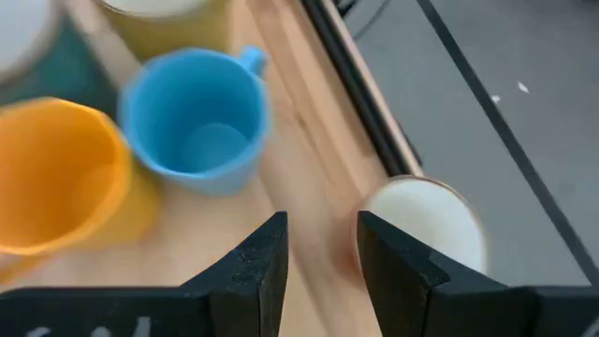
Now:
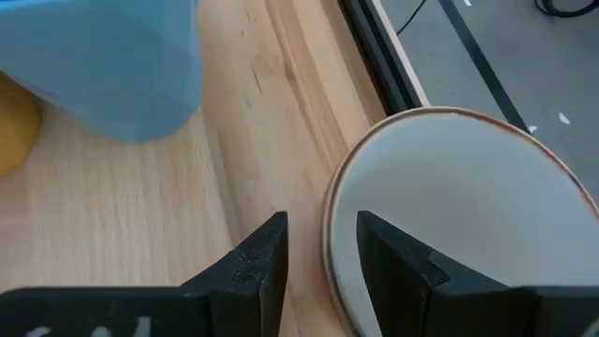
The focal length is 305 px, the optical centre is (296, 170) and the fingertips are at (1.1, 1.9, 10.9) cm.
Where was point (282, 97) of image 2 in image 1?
[301, 145]
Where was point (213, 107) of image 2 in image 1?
[263, 166]
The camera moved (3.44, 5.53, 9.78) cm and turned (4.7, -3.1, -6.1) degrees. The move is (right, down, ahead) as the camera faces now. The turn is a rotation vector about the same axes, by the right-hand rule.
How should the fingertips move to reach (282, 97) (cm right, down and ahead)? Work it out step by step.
In image 1: (301, 145)
Lens distortion: small
Corrected for the turn = (301, 145) rotated by (-4.7, 3.1, 6.1) degrees = (319, 172)
Disparity in y = 172 - 97 = 75 px
Pixels from centre = 172 - 170 = 2 px
Depth = (focal length * move down - pixels from centre * move ahead) / disparity = (305 * 5.53 - 2 * 9.78) / 75 = (1686.65 - 19.56) / 75 = 1667.09 / 75 = 22.2 cm
Right of the camera = (x - centre x) * depth / focal length = (282 - 296) * 22.2 / 305 = -1.0 cm
Down from the camera = (y - centre y) * depth / focal length = (97 - 170) * 22.2 / 305 = -5.3 cm
Offset = (right, down, depth) - fingertips = (-1.0, -5.3, 22.2) - (1.1, 1.9, 10.9) = (-2.1, -7.2, 11.3) cm
If I closed now, would that point be between the fingertips? no
